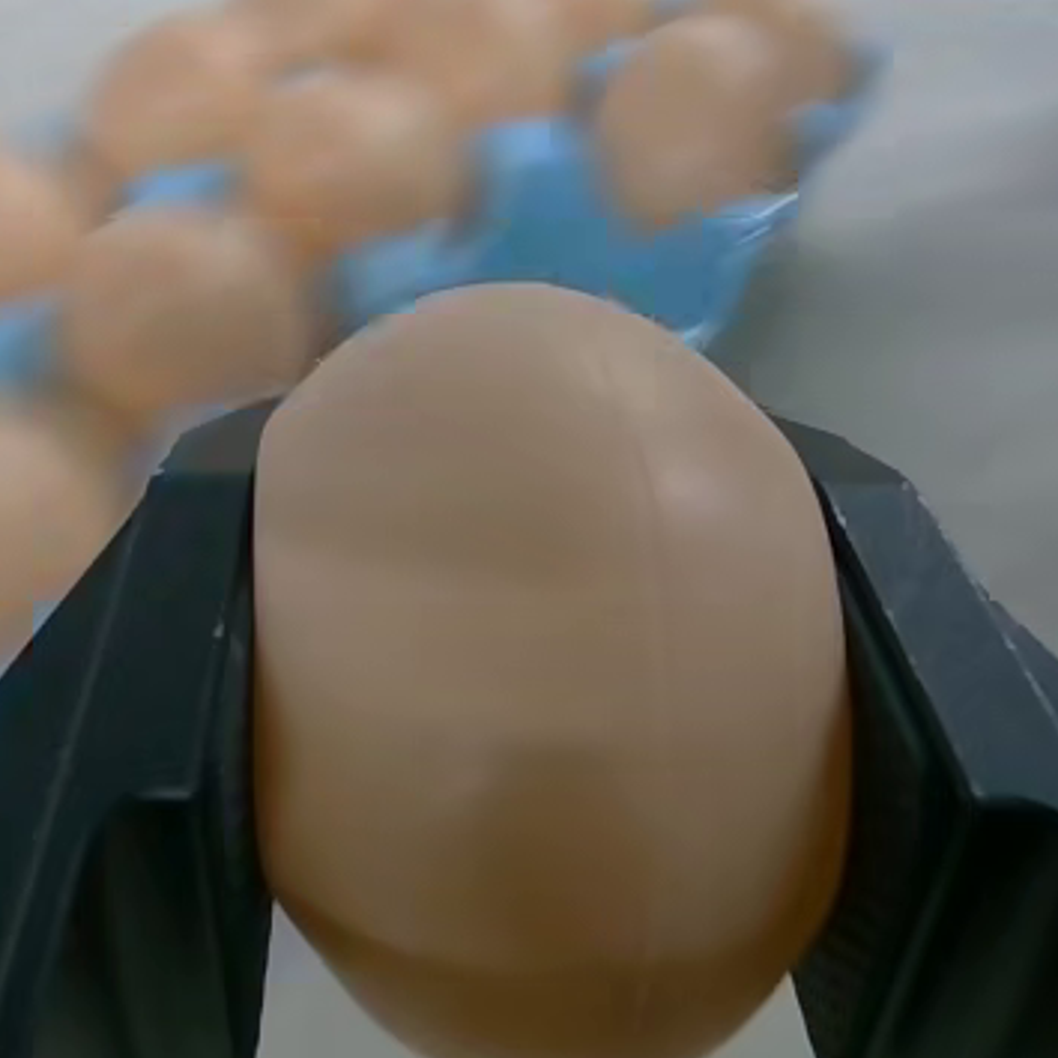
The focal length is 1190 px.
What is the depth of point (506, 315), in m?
0.073
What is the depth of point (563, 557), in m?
0.063
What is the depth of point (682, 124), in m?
0.209
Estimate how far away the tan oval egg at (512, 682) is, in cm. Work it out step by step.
Actual span ≈ 3.3 cm
Endpoints: (255, 682), (847, 682)
Span in the image = 847 − 255 = 592 px
Distance = focal length × actual span ÷ span in the image = 1190 × 3.3 ÷ 592 = 6.6 cm
